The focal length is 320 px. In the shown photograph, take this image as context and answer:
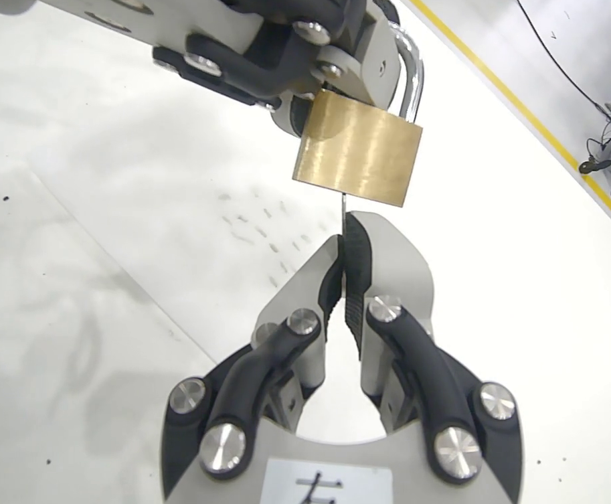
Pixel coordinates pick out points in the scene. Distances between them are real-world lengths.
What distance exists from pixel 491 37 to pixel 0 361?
8.627 feet

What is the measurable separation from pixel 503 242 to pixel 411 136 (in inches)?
9.94

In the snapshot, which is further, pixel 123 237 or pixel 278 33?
pixel 123 237

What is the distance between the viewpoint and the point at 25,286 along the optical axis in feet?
0.612

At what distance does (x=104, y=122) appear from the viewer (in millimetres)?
222

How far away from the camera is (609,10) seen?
2.837 meters

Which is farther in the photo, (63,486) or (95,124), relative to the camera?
(95,124)

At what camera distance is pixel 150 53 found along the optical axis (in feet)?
0.804

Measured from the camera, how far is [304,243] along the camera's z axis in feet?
0.785

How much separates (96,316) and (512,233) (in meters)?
0.363

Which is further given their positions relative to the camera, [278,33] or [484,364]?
[484,364]

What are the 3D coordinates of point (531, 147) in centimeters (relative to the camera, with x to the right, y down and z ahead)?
(28.8, -13.1, 36.9)

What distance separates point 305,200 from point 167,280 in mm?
113

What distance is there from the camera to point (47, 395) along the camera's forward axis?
0.582 ft

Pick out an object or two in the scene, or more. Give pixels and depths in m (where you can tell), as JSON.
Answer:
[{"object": "key", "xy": [344, 204]}, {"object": "steel shackle", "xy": [411, 76]}, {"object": "lock", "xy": [359, 154], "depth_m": 0.111}]

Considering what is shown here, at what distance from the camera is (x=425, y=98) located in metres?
0.329

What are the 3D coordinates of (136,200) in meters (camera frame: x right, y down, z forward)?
(-0.109, -0.033, 0.215)

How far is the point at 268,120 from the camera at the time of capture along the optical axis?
0.851 feet
